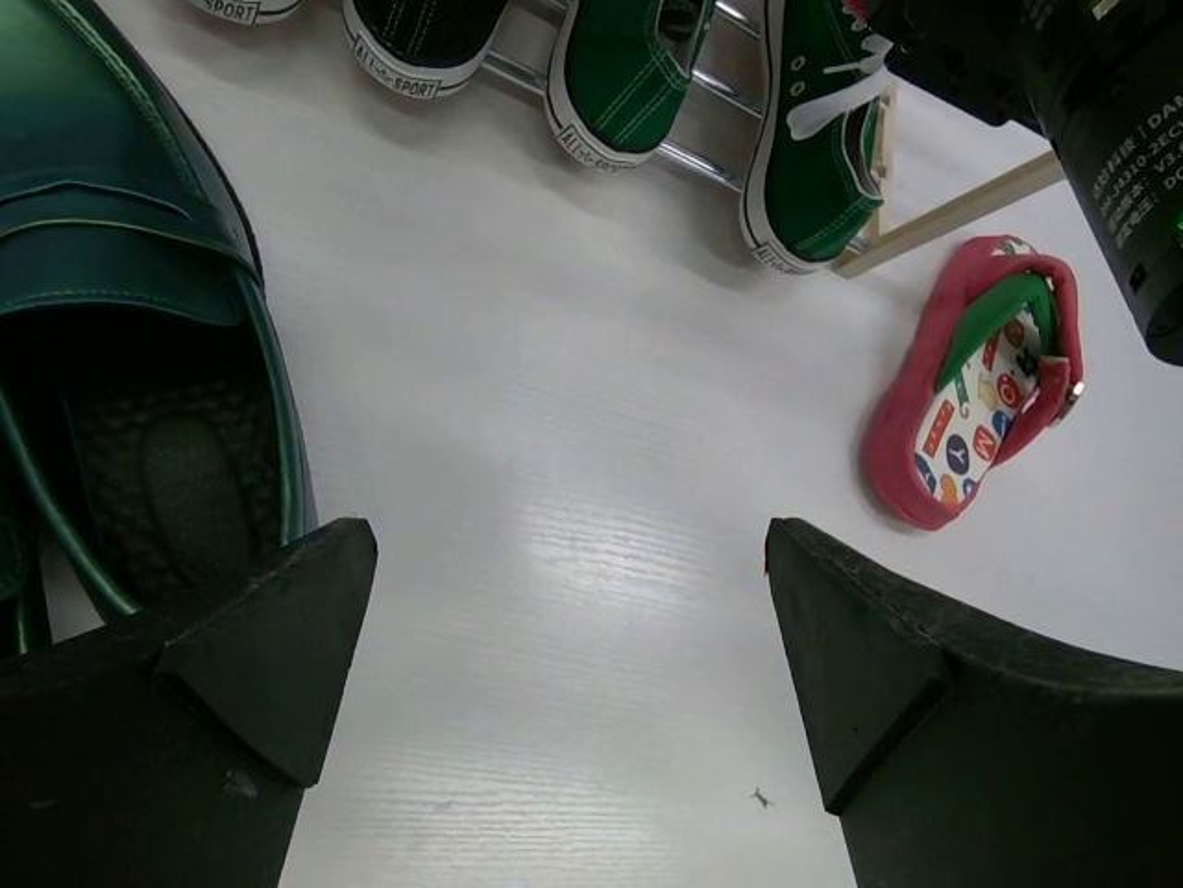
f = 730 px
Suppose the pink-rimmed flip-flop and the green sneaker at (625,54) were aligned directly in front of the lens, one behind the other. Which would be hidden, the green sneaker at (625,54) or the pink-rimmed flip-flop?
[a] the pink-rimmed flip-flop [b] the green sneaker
a
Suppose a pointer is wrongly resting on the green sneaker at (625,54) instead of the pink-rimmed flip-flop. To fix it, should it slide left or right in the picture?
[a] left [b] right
b
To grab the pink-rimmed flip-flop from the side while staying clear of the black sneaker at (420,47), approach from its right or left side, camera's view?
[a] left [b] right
b
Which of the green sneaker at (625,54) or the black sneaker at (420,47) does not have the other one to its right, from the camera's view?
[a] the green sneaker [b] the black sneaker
a
